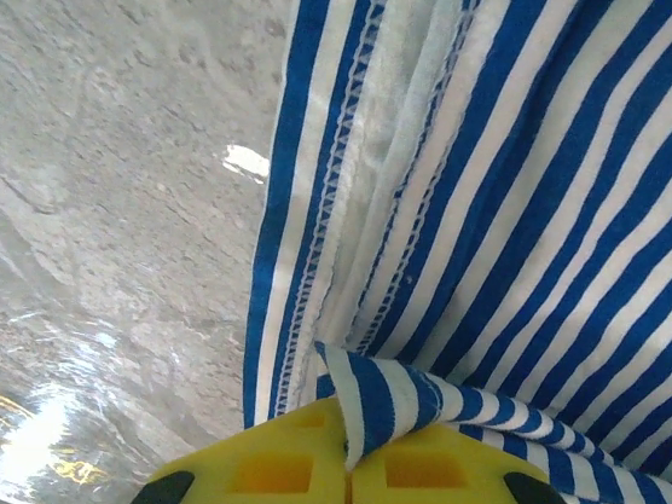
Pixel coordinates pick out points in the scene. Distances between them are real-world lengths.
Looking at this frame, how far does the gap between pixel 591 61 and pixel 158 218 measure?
9.4 centimetres

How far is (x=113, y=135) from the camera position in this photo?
0.329 ft

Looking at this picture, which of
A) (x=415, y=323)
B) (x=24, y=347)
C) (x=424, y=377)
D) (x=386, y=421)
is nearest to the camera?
(x=386, y=421)

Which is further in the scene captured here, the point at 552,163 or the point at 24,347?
the point at 24,347

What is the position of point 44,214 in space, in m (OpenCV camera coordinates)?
(-0.071, -0.009, 0.116)

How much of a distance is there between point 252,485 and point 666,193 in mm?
92

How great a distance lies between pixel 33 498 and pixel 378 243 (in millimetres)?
206

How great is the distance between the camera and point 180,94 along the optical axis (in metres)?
0.093

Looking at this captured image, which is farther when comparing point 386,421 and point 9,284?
point 9,284

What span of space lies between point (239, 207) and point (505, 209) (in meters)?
0.057

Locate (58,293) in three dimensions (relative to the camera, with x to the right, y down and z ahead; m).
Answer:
(-0.076, 0.011, 0.130)

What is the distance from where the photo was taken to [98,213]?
0.369 feet

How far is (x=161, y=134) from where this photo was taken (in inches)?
3.87

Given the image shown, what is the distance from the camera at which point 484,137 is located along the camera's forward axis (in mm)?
88

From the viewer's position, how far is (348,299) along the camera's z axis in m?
0.111

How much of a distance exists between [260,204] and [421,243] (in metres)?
0.036

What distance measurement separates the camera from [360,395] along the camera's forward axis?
0.243 feet

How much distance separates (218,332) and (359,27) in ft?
0.278

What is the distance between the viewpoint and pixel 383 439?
70mm

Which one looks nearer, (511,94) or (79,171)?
(511,94)

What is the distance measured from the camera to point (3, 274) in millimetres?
130

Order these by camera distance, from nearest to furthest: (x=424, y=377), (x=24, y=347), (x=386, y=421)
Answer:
(x=386, y=421), (x=424, y=377), (x=24, y=347)

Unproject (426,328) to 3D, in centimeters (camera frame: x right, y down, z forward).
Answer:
(2.2, 1.8, 11.4)
